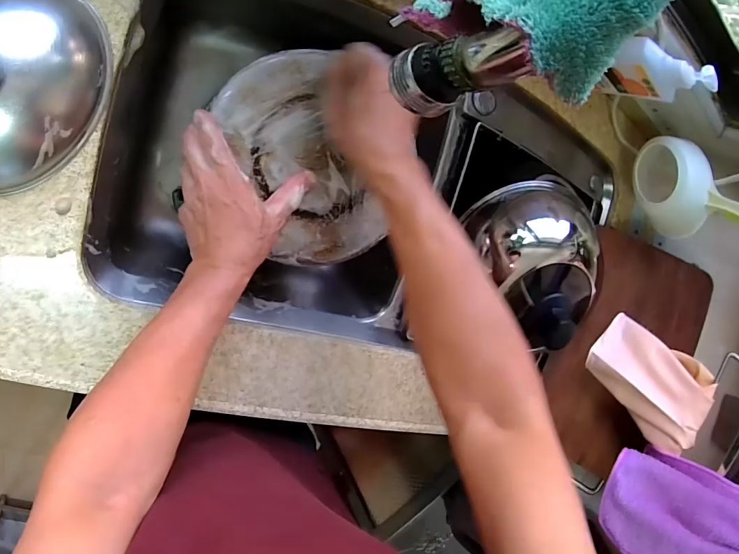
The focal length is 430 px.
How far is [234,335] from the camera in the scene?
0.45m

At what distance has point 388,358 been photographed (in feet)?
1.76

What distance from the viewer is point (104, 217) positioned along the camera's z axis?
38.4 cm

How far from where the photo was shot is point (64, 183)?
0.32 meters

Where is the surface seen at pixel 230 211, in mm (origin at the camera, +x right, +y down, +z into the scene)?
(-119, -60, 365)

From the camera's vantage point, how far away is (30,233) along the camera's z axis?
321 millimetres

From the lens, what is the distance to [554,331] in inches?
19.23

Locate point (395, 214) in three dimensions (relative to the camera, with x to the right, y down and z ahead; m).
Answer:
(0.022, -0.050, 0.349)

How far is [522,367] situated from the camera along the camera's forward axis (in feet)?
0.99

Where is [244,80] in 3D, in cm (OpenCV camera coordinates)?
(-10.6, -19.2, 37.5)

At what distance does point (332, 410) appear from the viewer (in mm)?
527

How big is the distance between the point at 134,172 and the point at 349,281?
334mm

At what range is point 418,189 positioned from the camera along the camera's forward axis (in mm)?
343
